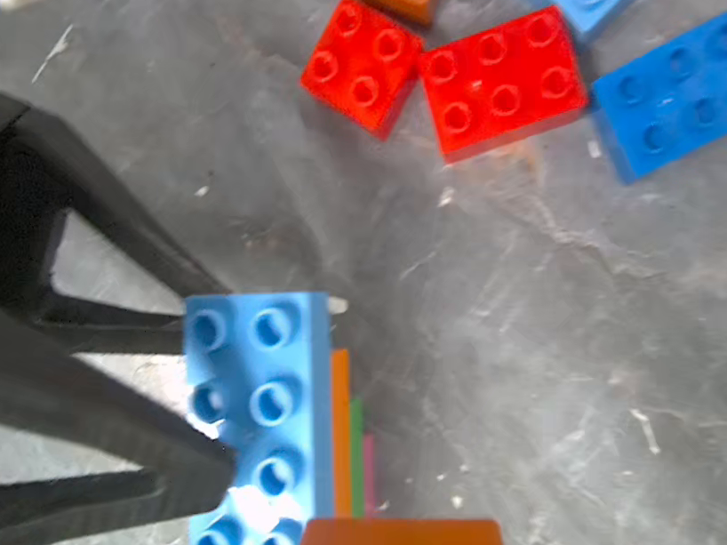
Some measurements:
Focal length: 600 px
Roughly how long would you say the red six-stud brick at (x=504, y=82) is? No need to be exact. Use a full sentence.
Lengthwise, the red six-stud brick at (x=504, y=82) comes in at around 0.05 meters.
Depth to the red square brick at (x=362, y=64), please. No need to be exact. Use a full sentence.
Seen from the camera, the red square brick at (x=362, y=64) lies at a depth of 0.20 meters.
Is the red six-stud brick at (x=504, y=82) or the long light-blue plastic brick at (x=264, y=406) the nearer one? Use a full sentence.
Weighing the red six-stud brick at (x=504, y=82) against the long light-blue plastic brick at (x=264, y=406) for camera distance, the nearer is the long light-blue plastic brick.
